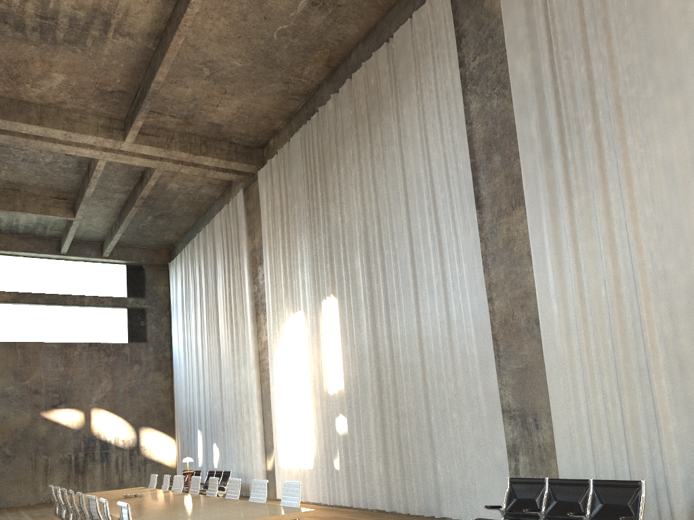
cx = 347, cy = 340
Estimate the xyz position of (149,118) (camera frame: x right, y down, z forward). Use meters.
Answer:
(-4.74, -5.32, 14.29)

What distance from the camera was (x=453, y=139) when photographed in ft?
31.1

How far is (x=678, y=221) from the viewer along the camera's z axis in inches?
252

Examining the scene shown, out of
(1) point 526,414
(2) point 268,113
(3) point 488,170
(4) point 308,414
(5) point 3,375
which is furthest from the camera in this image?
(5) point 3,375

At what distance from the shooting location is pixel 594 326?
7209mm

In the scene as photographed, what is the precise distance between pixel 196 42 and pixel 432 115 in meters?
5.21

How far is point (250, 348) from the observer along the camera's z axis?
1635 centimetres

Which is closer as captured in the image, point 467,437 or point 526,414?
point 526,414

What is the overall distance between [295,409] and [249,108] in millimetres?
7248

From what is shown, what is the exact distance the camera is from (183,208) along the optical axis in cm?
1983

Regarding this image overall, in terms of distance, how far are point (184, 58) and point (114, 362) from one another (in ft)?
43.4

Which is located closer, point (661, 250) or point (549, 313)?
point (661, 250)

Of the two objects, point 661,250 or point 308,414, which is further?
point 308,414

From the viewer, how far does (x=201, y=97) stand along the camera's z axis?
44.6ft

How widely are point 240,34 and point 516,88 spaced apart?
6.00 meters

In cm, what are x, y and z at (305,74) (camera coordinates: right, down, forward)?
(-90, -583, 1306)

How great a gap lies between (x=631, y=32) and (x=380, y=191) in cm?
507

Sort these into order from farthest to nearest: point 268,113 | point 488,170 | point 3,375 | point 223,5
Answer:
1. point 3,375
2. point 268,113
3. point 223,5
4. point 488,170

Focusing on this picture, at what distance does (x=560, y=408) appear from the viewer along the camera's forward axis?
25.2 ft

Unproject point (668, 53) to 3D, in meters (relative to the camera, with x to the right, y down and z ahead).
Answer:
(3.52, -3.14, 6.53)

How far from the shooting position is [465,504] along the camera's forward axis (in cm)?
911

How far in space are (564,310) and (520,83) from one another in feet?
10.8

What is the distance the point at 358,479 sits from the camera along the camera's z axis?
459 inches
